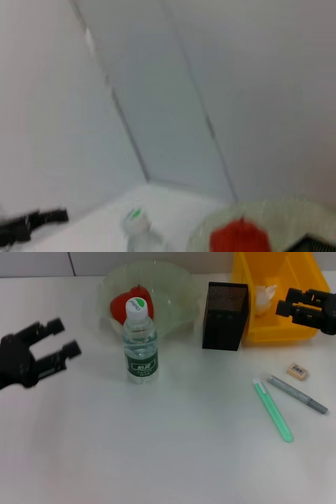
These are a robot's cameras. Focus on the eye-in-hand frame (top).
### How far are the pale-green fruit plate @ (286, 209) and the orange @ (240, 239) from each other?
Best guess: 11.3 cm.

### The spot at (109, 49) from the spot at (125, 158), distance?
I get 33.5 cm.

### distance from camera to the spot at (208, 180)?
Roughly 74.1 cm from the viewpoint.

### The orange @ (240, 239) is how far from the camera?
I'd say 45.7 cm.

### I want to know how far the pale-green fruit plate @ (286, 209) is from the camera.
Somewhere near 52.3 cm.

